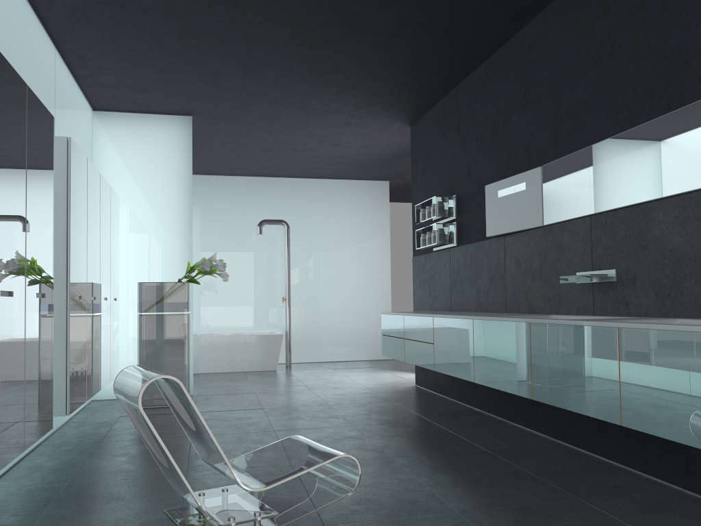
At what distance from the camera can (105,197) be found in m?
6.47

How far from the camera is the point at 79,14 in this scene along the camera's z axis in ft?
17.6

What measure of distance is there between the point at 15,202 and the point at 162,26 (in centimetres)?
286

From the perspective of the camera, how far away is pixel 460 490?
12.8ft

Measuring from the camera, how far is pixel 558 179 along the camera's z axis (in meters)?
5.12

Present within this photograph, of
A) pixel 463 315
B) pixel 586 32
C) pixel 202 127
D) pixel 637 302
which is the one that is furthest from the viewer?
pixel 202 127

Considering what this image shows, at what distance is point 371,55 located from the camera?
633 cm

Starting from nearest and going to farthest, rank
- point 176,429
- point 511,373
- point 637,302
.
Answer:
1. point 637,302
2. point 511,373
3. point 176,429

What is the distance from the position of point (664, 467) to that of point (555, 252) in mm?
1918

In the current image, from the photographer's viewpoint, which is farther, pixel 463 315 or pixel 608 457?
pixel 463 315

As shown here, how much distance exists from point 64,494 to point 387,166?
8798 millimetres

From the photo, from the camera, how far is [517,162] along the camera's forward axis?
5.87m

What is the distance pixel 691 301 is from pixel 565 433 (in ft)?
5.96

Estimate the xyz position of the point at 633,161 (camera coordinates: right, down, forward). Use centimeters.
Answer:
(196, -79, 421)

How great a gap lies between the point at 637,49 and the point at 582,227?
4.40 ft

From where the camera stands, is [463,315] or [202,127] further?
[202,127]

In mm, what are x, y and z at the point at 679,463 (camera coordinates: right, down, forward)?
(2095, 1191, 3865)

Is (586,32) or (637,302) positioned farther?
(586,32)

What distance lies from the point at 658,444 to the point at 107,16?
18.4 feet

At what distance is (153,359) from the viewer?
7234mm

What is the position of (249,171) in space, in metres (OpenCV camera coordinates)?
(-1.97, -2.04, 11.82)

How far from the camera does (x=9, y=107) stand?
336cm

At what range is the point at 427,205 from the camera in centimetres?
791
